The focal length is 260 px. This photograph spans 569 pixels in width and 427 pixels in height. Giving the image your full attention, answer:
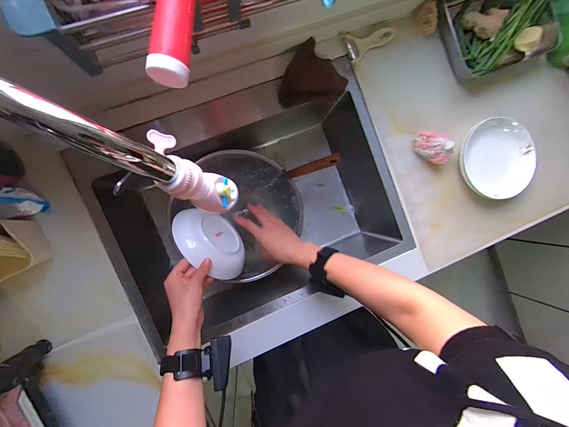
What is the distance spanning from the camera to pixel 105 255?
1.621 ft

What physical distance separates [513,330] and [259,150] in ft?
7.11

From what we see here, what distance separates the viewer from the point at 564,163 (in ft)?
2.61

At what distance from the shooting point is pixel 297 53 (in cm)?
52.5

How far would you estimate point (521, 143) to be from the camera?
1.967ft

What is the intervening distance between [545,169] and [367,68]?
2.421 ft

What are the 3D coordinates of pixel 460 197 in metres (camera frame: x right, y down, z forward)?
(0.416, -0.038, 0.613)

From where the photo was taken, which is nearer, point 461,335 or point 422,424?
point 422,424

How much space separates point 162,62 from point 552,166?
1.14 m

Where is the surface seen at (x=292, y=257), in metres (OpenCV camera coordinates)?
(0.015, 0.081, 0.478)

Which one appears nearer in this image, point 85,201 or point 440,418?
point 440,418

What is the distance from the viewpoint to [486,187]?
0.63 metres

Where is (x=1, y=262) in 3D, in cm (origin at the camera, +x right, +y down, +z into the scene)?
(-52.3, 9.0, 47.7)

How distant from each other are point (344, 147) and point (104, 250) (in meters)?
0.60

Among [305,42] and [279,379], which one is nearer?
[279,379]

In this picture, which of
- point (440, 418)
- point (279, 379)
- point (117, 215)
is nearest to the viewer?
point (440, 418)

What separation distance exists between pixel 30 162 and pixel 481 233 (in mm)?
981

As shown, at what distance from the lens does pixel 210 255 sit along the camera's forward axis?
1.630 ft

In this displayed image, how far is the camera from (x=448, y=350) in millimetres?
247

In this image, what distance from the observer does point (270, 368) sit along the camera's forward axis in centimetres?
50.2

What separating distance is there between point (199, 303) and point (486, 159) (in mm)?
698

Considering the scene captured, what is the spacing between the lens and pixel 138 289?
1.675ft

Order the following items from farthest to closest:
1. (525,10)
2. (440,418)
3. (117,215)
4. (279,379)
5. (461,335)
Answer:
(525,10), (117,215), (279,379), (461,335), (440,418)
